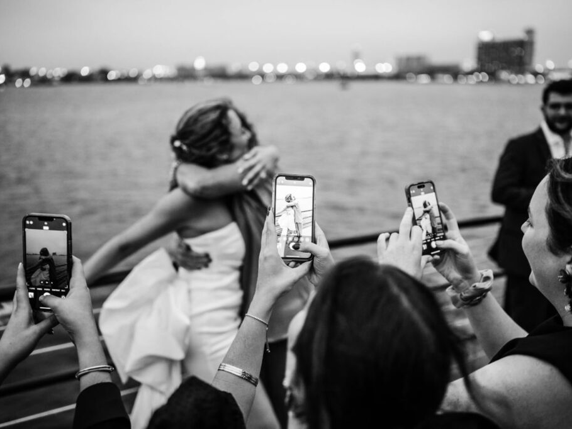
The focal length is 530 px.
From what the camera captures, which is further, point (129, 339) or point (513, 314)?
point (513, 314)

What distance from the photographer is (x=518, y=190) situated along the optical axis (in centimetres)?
377

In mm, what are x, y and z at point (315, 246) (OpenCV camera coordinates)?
(88, 96, 1577)

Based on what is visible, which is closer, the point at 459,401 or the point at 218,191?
the point at 459,401

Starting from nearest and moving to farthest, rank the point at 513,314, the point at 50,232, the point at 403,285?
the point at 403,285 → the point at 50,232 → the point at 513,314

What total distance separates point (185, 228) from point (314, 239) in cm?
113

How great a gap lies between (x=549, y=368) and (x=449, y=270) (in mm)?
627

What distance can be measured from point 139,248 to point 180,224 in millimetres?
259

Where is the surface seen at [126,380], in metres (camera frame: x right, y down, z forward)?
(-0.83, 0.86, 2.79)

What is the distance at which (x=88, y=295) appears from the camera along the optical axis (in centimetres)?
145

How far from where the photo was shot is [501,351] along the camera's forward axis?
4.93ft

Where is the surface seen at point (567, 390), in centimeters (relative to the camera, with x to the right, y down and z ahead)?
(68, 42, 127)

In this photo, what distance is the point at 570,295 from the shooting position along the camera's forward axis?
1.43 meters

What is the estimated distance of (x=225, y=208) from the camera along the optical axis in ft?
8.90

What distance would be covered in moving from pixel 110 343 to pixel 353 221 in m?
32.5

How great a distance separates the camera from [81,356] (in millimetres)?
1348

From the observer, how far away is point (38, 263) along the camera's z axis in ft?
5.37

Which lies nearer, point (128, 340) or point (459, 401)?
point (459, 401)

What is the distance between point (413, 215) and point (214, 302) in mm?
1204

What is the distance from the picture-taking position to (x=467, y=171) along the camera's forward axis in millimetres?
49728

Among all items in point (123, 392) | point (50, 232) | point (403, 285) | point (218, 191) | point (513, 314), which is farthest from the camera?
point (513, 314)

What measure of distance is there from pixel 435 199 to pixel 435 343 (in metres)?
1.13

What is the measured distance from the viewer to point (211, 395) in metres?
1.02
